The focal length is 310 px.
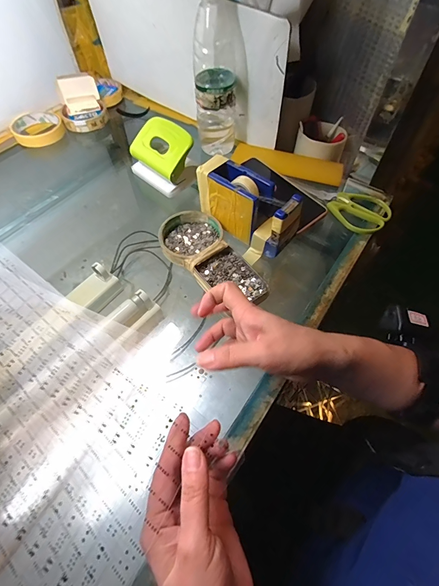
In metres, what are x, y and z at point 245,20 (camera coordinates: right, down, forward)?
(0.035, -0.372, 0.411)

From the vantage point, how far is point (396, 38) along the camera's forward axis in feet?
1.337

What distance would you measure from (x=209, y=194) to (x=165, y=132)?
0.147 m

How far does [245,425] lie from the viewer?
314mm

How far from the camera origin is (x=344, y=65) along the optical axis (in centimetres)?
48.3

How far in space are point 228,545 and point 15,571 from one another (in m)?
0.160

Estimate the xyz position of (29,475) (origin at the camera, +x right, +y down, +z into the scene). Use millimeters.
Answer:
(-162, 155, 282)

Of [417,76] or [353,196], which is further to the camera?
[353,196]

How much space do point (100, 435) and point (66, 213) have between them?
0.583 meters

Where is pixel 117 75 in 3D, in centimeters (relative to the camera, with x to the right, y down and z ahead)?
(-22.0, -47.2, 66.9)

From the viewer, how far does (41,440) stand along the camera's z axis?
0.294 m

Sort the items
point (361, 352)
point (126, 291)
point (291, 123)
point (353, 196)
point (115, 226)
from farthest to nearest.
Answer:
1. point (115, 226)
2. point (126, 291)
3. point (291, 123)
4. point (353, 196)
5. point (361, 352)

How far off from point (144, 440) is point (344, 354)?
0.584 ft

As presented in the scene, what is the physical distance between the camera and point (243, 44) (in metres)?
0.438

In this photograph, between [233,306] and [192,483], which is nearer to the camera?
[192,483]

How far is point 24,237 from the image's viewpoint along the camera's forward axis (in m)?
0.679

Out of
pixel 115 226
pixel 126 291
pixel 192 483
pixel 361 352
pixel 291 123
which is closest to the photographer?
pixel 192 483

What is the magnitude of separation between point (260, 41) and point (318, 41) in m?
0.140

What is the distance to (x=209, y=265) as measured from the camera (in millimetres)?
404

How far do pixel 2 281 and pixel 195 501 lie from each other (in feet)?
1.153

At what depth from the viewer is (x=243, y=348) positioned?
256 millimetres

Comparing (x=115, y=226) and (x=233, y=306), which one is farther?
(x=115, y=226)

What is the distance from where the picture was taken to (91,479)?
0.259 m
